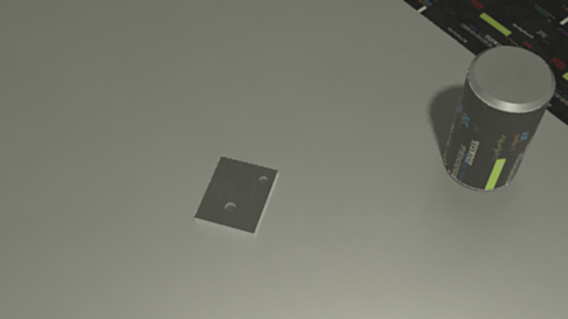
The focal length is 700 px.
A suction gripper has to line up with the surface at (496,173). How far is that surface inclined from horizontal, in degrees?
~90 degrees.
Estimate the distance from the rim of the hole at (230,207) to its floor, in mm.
~4mm.
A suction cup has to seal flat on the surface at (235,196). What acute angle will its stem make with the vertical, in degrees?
~0 degrees.
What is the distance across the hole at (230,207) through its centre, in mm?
~9mm.
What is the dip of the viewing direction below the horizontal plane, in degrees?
~56 degrees.
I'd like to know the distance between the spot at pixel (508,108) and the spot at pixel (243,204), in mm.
~233mm.
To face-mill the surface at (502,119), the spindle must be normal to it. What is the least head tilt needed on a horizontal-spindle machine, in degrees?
~0 degrees.
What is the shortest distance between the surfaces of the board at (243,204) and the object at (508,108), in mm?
~151mm.
